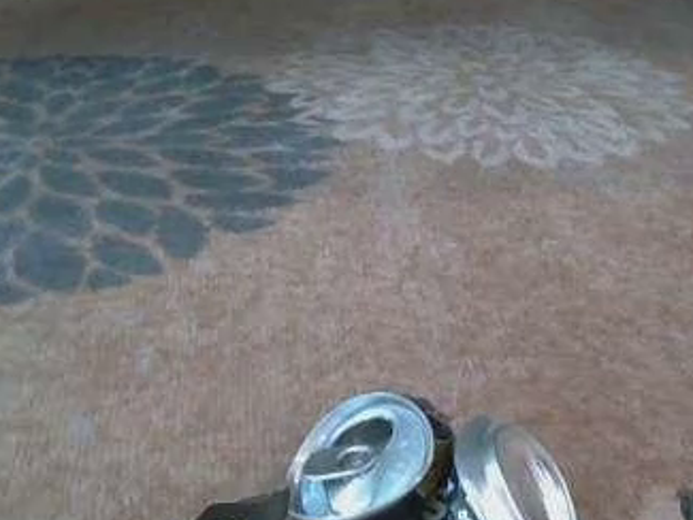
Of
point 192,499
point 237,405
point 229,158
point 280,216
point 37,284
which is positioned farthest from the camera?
point 229,158

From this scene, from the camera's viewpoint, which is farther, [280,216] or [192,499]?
[280,216]

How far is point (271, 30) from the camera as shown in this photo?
2.649 ft

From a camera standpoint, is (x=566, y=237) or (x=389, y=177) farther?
(x=389, y=177)

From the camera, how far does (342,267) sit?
0.446 metres

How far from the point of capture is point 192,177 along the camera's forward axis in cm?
53.9

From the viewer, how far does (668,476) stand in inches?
12.14

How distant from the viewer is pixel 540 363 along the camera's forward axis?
0.372 meters

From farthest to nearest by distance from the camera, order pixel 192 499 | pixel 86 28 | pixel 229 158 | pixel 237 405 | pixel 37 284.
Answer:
pixel 86 28
pixel 229 158
pixel 37 284
pixel 237 405
pixel 192 499

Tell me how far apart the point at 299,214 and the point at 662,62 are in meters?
0.432

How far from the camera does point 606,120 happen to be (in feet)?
2.057

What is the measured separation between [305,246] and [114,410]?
0.152m

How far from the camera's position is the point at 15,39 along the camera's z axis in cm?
77.3

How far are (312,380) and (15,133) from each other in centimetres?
33.9

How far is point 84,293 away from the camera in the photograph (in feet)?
1.398

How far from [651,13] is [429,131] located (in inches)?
17.12

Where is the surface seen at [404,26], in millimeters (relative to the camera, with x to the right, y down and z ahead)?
(58, -229, 831)

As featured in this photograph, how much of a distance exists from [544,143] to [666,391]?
0.272 metres

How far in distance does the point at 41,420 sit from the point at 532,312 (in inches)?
8.92

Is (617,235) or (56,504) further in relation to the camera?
(617,235)

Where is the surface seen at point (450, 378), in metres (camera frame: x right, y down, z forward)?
(0.046, 0.053, 0.364)

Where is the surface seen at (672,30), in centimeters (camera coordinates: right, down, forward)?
(33.5, -23.7, 83.7)

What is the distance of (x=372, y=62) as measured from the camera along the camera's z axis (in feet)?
2.408
